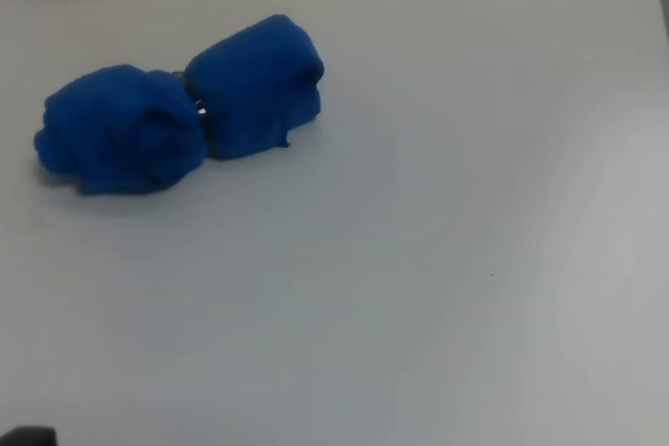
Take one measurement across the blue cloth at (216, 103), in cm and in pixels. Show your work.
Physical size: about 16.2 cm
Opposite edges: (40, 158), (323, 70)
Apparent size = sqrt((323 - 40)^2 + (158 - 70)^2) = 296 px
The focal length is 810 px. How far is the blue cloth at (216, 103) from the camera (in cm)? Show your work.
Depth = focal length * physical size / apparent size = 810 * 16.2 / 296 = 44.3 cm
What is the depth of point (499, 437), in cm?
39.5
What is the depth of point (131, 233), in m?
0.453
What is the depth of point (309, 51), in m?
0.461
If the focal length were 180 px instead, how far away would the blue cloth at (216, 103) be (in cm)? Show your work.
Depth = focal length * physical size / apparent size = 180 * 16.2 / 296 = 9.9 cm
